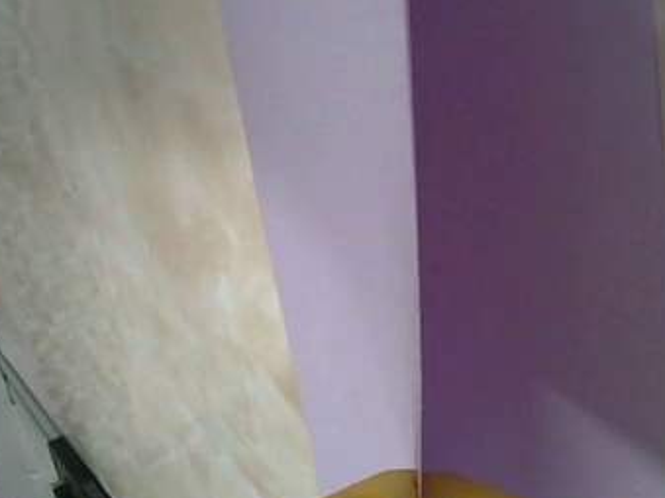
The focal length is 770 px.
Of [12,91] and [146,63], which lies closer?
[146,63]

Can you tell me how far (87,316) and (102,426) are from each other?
8.1 cm

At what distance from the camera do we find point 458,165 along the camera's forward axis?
0.336 feet

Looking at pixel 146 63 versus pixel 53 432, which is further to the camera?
pixel 53 432

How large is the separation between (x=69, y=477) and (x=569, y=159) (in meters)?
0.486

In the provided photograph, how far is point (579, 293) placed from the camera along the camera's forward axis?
0.314ft

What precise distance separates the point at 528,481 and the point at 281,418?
0.329 ft

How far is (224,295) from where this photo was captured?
20.5 cm

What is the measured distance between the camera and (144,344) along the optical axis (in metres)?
0.288

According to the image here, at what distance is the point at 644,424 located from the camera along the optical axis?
0.312 ft

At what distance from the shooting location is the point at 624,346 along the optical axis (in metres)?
0.093

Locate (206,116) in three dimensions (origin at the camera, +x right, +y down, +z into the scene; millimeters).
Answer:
(-28, -30, 179)

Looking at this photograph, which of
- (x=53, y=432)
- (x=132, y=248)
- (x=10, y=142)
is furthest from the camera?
(x=53, y=432)

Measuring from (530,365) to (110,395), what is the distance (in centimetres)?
29.6

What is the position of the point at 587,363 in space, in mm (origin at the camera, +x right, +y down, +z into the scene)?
(33, 15, 98)

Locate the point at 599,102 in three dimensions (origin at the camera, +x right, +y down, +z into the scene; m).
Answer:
(0.030, -0.017, 0.085)

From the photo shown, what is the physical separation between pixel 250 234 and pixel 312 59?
5.6 centimetres

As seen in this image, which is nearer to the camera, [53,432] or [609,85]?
[609,85]

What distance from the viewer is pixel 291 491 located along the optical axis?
21.1cm

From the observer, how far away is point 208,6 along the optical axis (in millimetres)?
161

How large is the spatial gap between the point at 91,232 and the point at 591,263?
24.3cm

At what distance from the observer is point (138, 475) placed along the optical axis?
1.225 ft

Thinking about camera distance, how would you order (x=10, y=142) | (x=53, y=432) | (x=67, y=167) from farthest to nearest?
1. (x=53, y=432)
2. (x=10, y=142)
3. (x=67, y=167)
